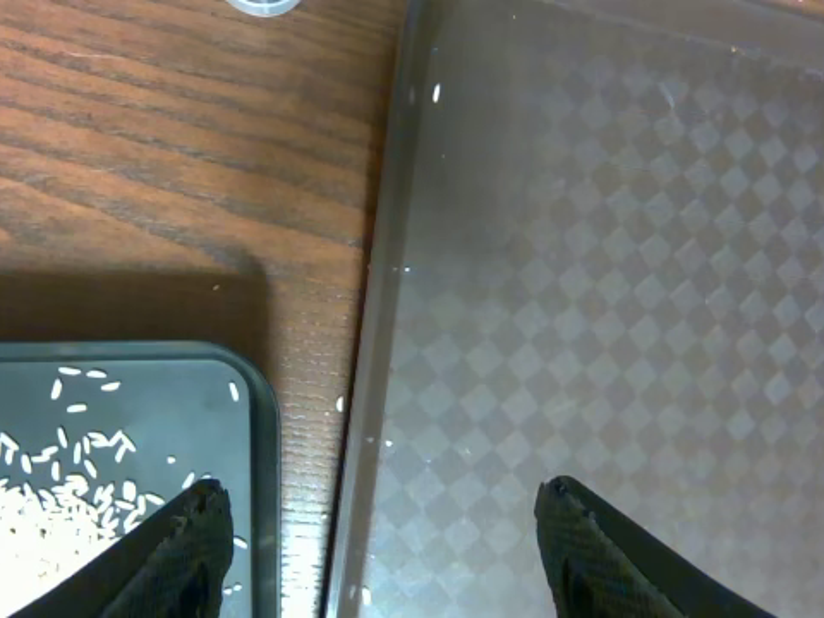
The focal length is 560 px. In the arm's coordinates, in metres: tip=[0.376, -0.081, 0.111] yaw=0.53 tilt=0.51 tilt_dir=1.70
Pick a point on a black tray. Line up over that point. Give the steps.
Black tray: at (175, 376)
Spot straight below the gripper: (311, 402)
Error right in the image ≈ -0.048 m
Error up in the image ≈ 0.011 m
Image right, in the arm's axes = (cos(yaw), sin(yaw)) = (cos(0.53), sin(0.53)) = (0.863, 0.506)
Image up, in the arm's axes = (-sin(yaw), cos(yaw)) = (-0.506, 0.863)
Move = error right · image right + error up · image up = -0.048 · (0.863, 0.506) + 0.011 · (-0.506, 0.863) = (-0.047, -0.015) m
Target = tip + move = (0.376, -0.081) + (-0.047, -0.015) = (0.329, -0.096) m
Distance to move = √((-0.047)² + (-0.015)²) = 0.049 m
Lined up to begin with (within 0.02 m)? 0.049 ≥ 0.02, so no
